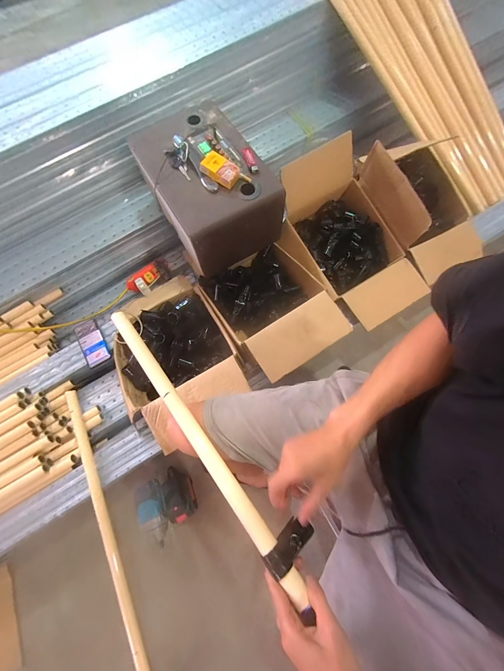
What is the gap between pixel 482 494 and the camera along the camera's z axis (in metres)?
0.255

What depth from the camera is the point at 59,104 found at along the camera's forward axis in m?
0.760

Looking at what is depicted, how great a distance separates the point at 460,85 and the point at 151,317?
1364mm

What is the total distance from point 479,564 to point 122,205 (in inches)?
46.12

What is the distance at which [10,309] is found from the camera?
0.871 m

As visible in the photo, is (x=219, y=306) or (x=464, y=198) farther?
(x=464, y=198)

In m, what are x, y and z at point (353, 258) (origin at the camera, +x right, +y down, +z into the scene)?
(0.356, -0.269, 0.952)

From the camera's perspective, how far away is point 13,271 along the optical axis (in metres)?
0.893

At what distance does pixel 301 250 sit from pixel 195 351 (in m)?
0.450

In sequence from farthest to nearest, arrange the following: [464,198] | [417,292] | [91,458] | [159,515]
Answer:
[464,198], [417,292], [91,458], [159,515]

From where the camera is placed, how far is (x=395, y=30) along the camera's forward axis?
93.0 centimetres

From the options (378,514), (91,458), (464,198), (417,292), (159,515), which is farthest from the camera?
(464,198)

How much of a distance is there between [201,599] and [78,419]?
0.614 m

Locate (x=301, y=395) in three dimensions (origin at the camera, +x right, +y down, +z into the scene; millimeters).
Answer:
(86, 106, 475)

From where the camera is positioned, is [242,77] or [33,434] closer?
[33,434]

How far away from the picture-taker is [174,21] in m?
0.864

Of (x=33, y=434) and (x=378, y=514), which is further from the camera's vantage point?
(x=33, y=434)

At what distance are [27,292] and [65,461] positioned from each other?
1.801ft

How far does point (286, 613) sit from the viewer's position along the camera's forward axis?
32.7cm

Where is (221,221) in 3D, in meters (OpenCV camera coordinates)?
(-0.073, -0.279, 0.662)

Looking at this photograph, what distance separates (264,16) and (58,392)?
1.355 metres

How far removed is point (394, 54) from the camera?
3.038 ft

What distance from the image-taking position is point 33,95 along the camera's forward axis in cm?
77.4
